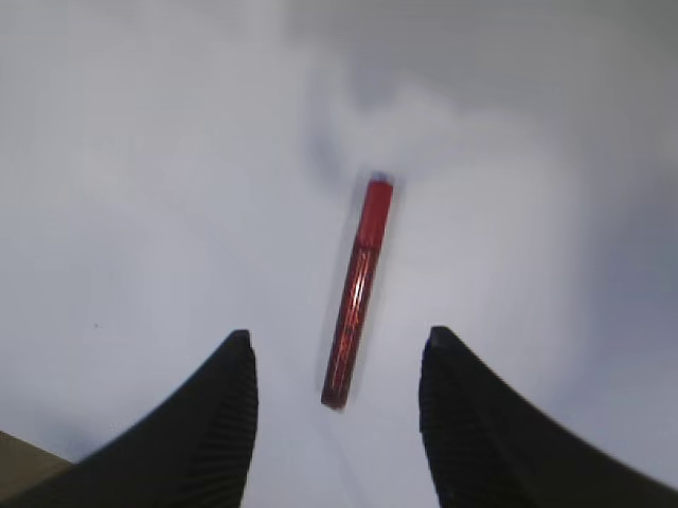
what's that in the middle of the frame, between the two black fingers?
It's a slim, dark red stick or tube.
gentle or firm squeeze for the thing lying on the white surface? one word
Gentle
How far away from the viewer does the red glue stick at (358, 291) sit? (in centimeters)
26.0
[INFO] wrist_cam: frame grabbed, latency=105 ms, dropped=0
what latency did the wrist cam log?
105 ms
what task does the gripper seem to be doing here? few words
Picking up a thin red item
